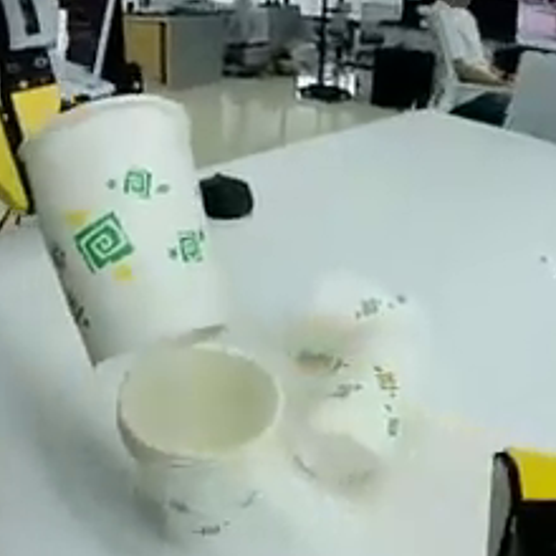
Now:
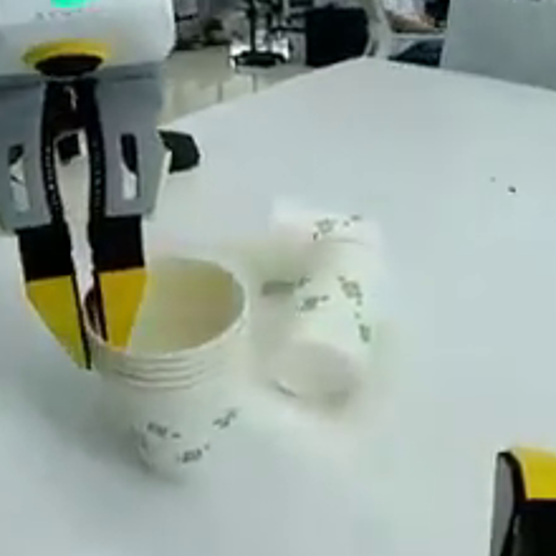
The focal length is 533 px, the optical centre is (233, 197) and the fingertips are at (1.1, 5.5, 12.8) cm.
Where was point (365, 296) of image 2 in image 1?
[399, 388]
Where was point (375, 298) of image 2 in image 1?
[408, 389]
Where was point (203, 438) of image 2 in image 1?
[223, 515]
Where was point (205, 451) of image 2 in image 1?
[224, 527]
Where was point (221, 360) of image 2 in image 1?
[246, 438]
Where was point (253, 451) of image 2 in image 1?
[271, 533]
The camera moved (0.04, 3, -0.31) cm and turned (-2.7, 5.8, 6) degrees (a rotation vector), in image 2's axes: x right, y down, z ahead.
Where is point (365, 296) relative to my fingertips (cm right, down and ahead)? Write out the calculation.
Same point in image 1: (399, 388)
Lens distortion: too large to triangulate
Depth by eye ≈ 29.8 cm
Right of the camera ≈ 7.6 cm
Down from the camera ≈ 5.7 cm
Offset = (right, down, depth) - fingertips = (7.6, 5.7, 29.8) - (1.1, 5.5, 12.8) = (6.5, 0.2, 17.0) cm
Between the fingers? no
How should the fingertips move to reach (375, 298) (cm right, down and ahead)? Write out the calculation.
Same point in image 1: (408, 389)
Lens distortion: too large to triangulate
Depth by eye ≈ 30.4 cm
Right of the camera ≈ 8.4 cm
Down from the camera ≈ 6.0 cm
Offset = (right, down, depth) - fingertips = (8.4, 6.0, 30.4) - (1.1, 5.5, 12.8) = (7.3, 0.5, 17.6) cm
Between the fingers? no
